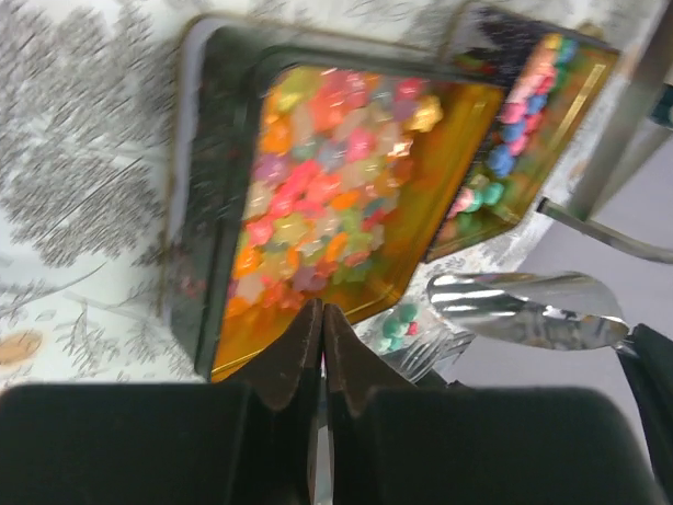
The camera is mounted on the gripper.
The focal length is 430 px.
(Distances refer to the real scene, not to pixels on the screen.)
The distance from pixel (646,174) to pixel (319,278) is 73.5 centimetres.
Comparing pixel (319,278) and pixel (26,490), the smaller distance from the camera belongs to pixel (26,490).
Comparing how far pixel (187,18) and pixel (510,38) are from the camera, the nearer is pixel (187,18).
The estimated depth of pixel (646,174) from the camera is 76.2 centimetres.
